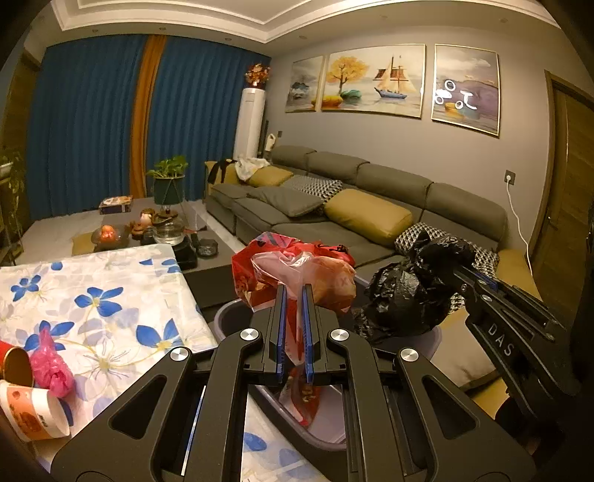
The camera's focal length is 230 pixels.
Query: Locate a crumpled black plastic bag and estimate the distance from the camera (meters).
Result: (408,293), 0.16 m
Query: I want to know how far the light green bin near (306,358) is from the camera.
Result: I can't tell, because I don't see any light green bin.
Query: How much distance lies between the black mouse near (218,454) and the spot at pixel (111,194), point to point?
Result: I don't see a black mouse.
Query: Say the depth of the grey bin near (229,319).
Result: approx. 0.27 m
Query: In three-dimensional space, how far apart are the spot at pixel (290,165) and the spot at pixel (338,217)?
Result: approx. 1.13 m
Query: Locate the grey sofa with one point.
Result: (333,229)
